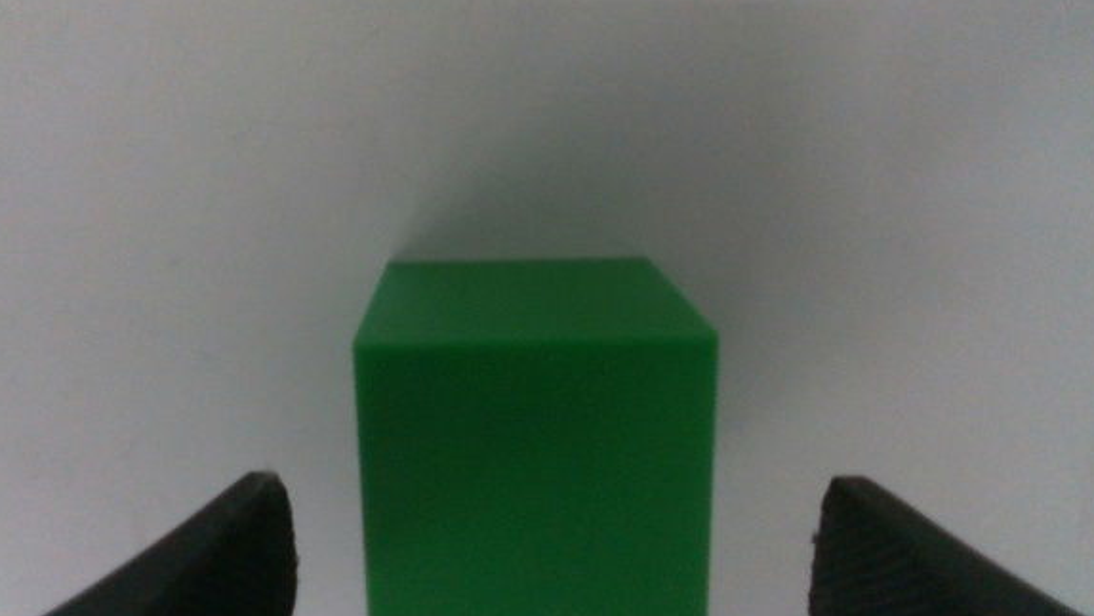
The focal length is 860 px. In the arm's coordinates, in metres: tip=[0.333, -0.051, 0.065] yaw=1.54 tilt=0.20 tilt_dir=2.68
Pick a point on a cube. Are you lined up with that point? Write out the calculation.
Cube: pixel (534, 449)
Where the gripper would land: (551, 544)
Gap right in the image ≈ -0.003 m
Gap up in the image ≈ 0.016 m
Image right, in the arm's axes = (cos(yaw), sin(yaw)) = (cos(1.54), sin(1.54)) = (0.031, 1.000)
Image up, in the arm's axes = (-sin(yaw), cos(yaw)) = (-1.000, 0.031)
Move = gap right * image right + gap up * image up = -0.003 * (0.031, 1.000) + 0.016 * (-1.000, 0.031) = (-0.016, -0.003) m
New position = tip + move = (0.333, -0.051) + (-0.016, -0.003) = (0.317, -0.054) m
Distance to move = sqrt((-0.016)^2 + (-0.003)^2) = 0.016 m
Lined up (within 0.02 m)? 0.016 < 0.02, so yes
